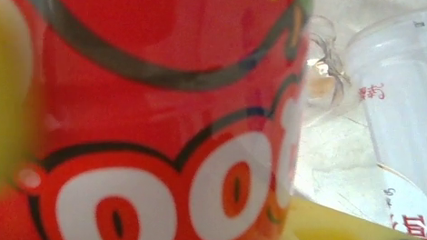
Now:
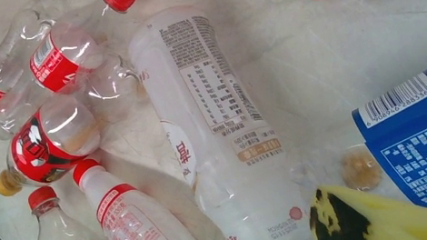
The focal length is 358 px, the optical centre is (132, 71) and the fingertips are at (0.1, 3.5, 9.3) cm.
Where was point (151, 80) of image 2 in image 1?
[386, 102]
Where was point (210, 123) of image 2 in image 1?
out of view
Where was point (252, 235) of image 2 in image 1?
out of view
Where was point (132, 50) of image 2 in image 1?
[361, 49]
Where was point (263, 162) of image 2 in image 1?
out of view
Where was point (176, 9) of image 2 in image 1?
out of view
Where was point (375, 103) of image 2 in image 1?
out of view
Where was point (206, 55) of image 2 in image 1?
out of view
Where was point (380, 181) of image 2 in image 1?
out of view
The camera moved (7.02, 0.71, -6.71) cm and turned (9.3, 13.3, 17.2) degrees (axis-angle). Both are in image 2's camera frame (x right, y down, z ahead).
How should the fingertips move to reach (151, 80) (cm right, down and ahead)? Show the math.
Match in image 1: (386, 102)
Lens distortion: small
Without the rotation = (386, 102) rotated by (-9.3, -13.3, -17.2) degrees = (286, 96)
Parallax in x = 286 − 151 = 135 px
Pixels from centre = 286 − 132 = 154 px
Depth = (focal length × move right − pixels from centre × move ahead) / parallax = (358 × 7.02 − 154 × (-6.71)) / 135 = (2513.16 − (-1033.34)) / 135 = 3546.5 / 135 = 26.3 cm
Right of the camera = (x − centre x) × depth / focal length = (151 − 132) × 26.3 / 358 = 1.4 cm
Down from the camera = (y − centre y) × depth / focal length = (80 − 71) × 26.3 / 358 = 0.7 cm
From the fingertips = (right, down, depth) − fingertips = (1.4, 0.7, 26.3) − (0.1, 3.5, 9.3) = (1.3, -2.8, 17.0) cm
Between the fingers? no
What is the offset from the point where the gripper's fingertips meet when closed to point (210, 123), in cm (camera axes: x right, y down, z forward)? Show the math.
Match in image 1: out of view, so can't triangulate
Depth by eye ≈ 22.2 cm
Right of the camera = (x − centre x) × depth / focal length = (210 − 132) × 22.2 / 358 = 4.8 cm
Down from the camera = (y − centre y) × depth / focal length = (123 − 71) × 22.2 / 358 = 3.2 cm
From the fingertips = (right, down, depth) − fingertips = (4.8, 3.2, 22.2) − (0.1, 3.5, 9.3) = (4.7, -0.3, 12.9) cm
Between the fingers? no
